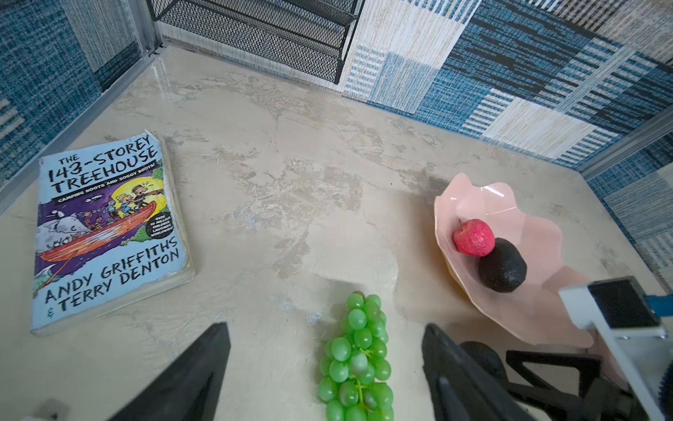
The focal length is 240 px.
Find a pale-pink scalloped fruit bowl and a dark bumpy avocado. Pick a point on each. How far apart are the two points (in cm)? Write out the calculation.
Pale-pink scalloped fruit bowl: at (529, 310), depth ~ 34.0 cm
Dark bumpy avocado: at (503, 268), depth ~ 33.5 cm
Offset across the image ~ 7.2 cm
Depth offset = 34.0 - 33.5 = 0.5 cm
Distance = sqrt(offset across the image**2 + depth offset**2) = sqrt(7.2**2 + 0.5**2) = 7.2 cm
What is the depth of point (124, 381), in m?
0.214
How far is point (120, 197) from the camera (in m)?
0.275
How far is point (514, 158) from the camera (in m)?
0.627
